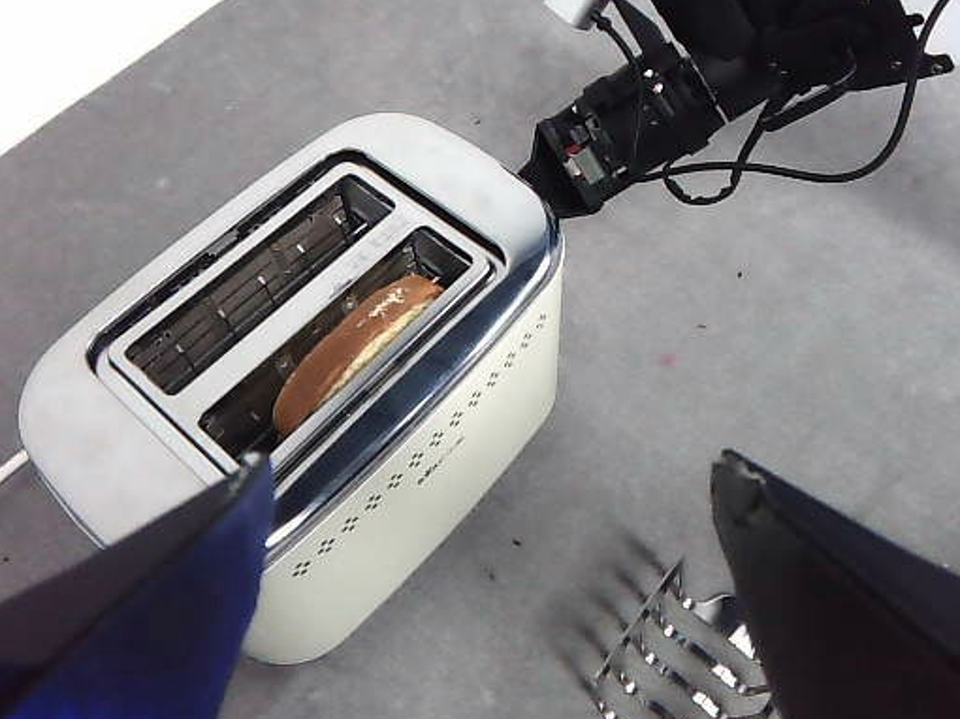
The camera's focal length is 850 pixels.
Input: What lateral and vertical jog brings the TCP onto the line toward the rack @ (678, 686)? [metres] Answer in a sentence.
Output: Move 0.100 m to the right and 0.285 m down.
Input: Moving forward 0.2 m along where it's aimed, does the hand stay short of the rack @ (678, 686)?
Output: yes
